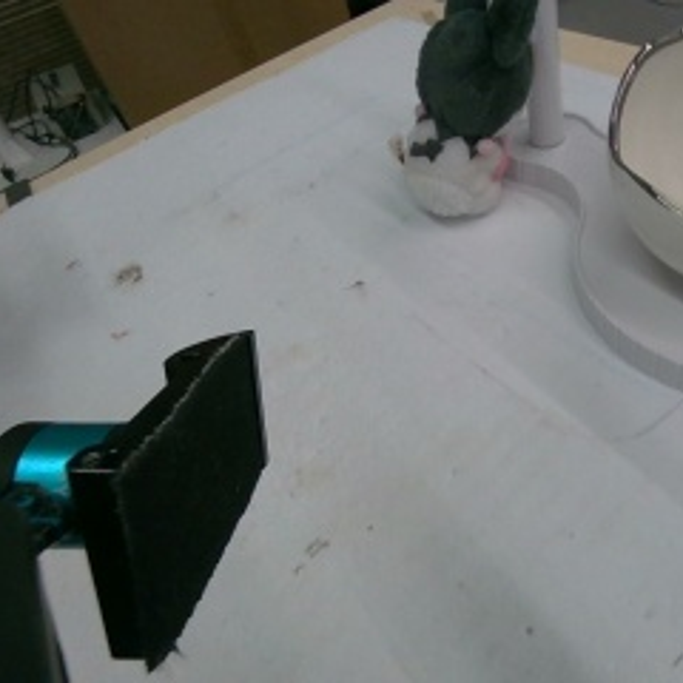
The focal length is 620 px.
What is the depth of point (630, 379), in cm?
25.4
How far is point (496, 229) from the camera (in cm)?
33.8
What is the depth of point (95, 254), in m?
0.40
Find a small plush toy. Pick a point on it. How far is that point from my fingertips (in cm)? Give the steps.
Where the fingertips would meet: pixel (486, 377), depth ≈ 11.2 cm
Small plush toy: pixel (473, 61), depth ≈ 29.0 cm
Forward = object depth - fingertip depth = 29.0 - 11.2 = 17.8 cm
Right of the fingertips ≈ 0.8 cm
Down from the fingertips ≈ -13.8 cm
Distance = √(forward² + right² + down²) = √(17.8² + 0.8² + (-13.8)²) = 22.5 cm
